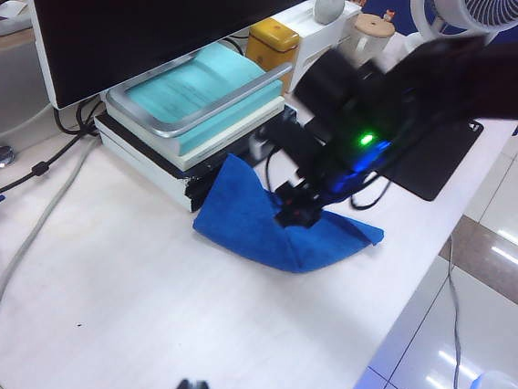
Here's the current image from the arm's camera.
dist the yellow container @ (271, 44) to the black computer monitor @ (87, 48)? ~0.413 meters
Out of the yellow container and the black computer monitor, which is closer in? the black computer monitor
